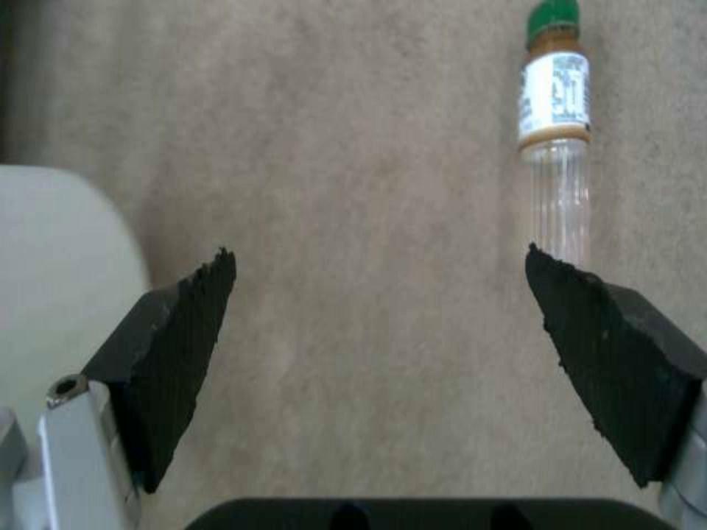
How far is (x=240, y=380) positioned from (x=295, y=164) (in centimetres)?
20.6

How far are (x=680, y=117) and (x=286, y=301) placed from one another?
0.38m

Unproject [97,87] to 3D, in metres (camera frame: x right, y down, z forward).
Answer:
(-0.402, -0.210, 0.557)

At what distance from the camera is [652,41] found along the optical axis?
29.7 cm

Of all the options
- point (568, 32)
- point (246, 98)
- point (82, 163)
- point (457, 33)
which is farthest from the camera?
point (82, 163)

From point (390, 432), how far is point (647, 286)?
9.53 inches

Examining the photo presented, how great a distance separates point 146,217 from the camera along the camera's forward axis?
0.50m

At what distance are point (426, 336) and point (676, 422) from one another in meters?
0.28

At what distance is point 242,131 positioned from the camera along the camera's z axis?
0.45 m

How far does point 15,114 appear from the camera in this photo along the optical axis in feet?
2.11

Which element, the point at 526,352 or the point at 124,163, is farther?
the point at 124,163

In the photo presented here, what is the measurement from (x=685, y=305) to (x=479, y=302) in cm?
15.2

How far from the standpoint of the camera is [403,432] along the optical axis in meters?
0.36

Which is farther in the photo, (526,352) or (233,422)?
(233,422)

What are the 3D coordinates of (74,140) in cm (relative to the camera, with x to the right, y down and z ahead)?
(-45.1, -15.2, 57.2)

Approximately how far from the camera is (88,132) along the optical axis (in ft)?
1.84

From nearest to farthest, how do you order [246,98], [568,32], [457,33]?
1. [568,32]
2. [457,33]
3. [246,98]

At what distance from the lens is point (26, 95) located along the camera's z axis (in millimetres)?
633

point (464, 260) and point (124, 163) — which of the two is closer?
point (464, 260)

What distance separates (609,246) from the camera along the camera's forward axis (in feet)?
0.99

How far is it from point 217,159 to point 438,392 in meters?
0.34

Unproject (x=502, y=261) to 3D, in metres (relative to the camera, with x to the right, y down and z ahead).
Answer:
(0.137, -0.003, 0.332)

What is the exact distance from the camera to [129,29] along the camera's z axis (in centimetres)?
53.8
